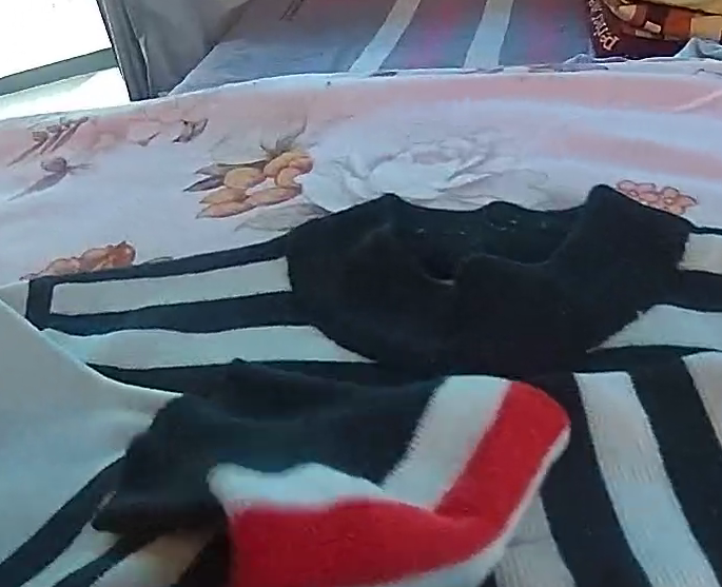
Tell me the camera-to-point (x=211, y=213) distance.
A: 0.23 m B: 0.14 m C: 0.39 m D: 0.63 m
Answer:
C
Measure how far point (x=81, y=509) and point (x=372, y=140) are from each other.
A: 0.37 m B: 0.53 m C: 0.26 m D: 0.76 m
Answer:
C
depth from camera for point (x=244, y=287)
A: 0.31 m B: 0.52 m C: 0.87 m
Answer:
A
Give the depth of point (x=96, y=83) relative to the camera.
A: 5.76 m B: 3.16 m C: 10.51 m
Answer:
B
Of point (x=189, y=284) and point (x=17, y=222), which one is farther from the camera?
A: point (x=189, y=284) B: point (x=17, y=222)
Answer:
B
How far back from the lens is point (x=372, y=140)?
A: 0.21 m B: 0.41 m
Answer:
B
